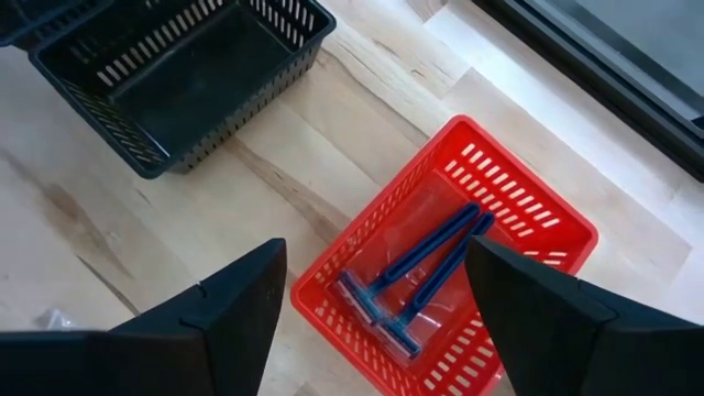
How far must the arm move sideways so the gripper is aligned with the red basket at 551,220?
=> 116 millimetres to the right.
How far must I push the gripper forward so the fingertips line up with the red basket at 551,220?
=> I'd say 110 millimetres.
